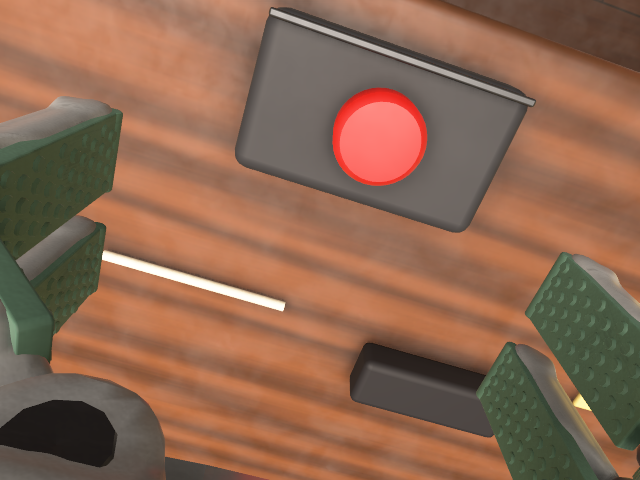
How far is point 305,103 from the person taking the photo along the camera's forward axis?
352 mm

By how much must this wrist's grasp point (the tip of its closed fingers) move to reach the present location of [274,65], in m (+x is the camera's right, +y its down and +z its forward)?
(-0.033, -0.131, 0.213)

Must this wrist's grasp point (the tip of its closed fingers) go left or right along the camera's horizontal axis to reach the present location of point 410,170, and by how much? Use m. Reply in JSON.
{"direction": "right", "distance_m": 0.064}

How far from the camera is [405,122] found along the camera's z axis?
12.87 inches

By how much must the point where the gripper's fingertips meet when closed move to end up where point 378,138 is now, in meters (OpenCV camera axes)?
(0.039, -0.077, 0.202)

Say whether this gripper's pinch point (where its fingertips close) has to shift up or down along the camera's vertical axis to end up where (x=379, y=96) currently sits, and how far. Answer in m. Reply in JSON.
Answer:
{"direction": "up", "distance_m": 0.104}

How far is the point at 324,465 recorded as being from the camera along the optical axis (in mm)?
587

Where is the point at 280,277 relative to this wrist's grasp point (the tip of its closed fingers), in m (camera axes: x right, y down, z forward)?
(-0.039, 0.029, 0.346)

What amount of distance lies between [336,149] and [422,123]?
61mm

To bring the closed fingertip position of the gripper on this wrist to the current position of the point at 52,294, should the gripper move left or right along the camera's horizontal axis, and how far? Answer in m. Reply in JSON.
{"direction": "left", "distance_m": 0.058}

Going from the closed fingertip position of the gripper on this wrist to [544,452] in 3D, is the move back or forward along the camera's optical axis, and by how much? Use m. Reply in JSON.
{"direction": "back", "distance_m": 0.018}

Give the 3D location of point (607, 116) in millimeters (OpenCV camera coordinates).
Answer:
(235, -101, 397)

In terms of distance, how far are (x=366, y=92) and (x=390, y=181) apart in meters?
0.064

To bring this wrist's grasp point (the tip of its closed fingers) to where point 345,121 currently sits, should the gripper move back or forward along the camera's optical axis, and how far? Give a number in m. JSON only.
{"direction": "forward", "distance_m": 0.201}

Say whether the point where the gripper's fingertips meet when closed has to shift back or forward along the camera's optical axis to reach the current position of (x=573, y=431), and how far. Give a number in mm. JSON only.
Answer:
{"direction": "back", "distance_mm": 20}

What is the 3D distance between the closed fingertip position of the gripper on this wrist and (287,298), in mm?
361

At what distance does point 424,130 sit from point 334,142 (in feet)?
0.204

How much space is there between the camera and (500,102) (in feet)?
1.138

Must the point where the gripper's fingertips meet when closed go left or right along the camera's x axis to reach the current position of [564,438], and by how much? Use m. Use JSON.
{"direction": "right", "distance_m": 0.053}

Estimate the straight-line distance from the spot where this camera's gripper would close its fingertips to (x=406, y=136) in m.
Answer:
0.224
